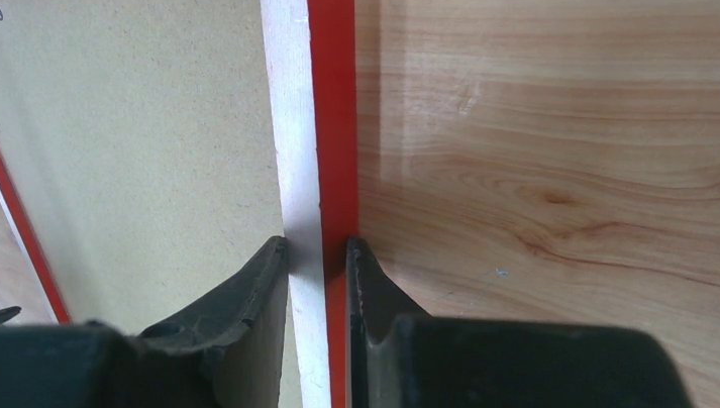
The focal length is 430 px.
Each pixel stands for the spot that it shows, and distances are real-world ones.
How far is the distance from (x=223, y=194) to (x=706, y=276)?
154 millimetres

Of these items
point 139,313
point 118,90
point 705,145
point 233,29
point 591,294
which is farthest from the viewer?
point 139,313

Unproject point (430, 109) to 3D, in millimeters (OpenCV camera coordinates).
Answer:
(19, -25, 117)

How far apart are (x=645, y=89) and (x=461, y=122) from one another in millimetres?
39

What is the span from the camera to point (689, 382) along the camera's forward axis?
111 millimetres

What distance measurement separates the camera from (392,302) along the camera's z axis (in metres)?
0.089

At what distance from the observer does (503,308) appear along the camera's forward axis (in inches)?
5.16

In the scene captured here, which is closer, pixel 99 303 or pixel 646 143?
pixel 646 143

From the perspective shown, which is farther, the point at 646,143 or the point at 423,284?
the point at 423,284

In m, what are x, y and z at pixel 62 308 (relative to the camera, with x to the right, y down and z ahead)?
(-0.275, 0.097, 0.380)

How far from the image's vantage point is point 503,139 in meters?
0.110

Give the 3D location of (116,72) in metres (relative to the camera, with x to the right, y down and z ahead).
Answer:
(-0.106, -0.057, 0.180)

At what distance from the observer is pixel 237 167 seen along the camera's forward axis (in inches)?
6.44

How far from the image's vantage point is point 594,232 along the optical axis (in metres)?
0.108

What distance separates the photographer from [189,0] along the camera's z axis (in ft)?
0.461

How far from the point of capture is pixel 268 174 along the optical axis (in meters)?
0.156

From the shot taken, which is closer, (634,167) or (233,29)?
(634,167)

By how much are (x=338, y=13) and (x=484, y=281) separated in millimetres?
86

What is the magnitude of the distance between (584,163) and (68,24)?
214mm

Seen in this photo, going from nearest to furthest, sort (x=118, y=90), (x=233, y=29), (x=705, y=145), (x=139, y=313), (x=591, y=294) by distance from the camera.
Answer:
1. (x=705, y=145)
2. (x=591, y=294)
3. (x=233, y=29)
4. (x=118, y=90)
5. (x=139, y=313)

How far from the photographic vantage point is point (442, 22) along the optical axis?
106mm

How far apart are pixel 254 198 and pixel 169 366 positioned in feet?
0.402

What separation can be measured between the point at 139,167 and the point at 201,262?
5.5 cm
